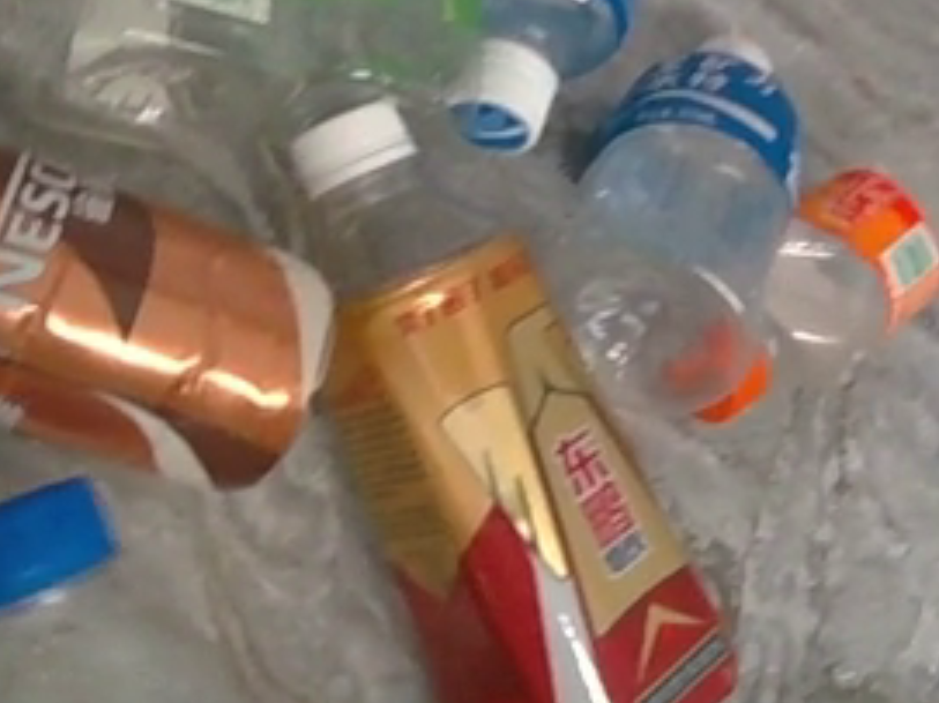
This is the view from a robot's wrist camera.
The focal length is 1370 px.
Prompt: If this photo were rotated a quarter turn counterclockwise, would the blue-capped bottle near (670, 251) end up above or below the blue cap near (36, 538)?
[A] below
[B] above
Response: [B]

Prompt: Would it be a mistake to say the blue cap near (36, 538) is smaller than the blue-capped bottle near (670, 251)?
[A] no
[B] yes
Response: [A]

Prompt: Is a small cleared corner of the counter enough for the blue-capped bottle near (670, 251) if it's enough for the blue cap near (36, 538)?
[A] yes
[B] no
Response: [B]

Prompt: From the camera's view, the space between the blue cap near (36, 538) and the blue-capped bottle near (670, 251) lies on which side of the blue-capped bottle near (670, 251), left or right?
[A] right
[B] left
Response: [B]

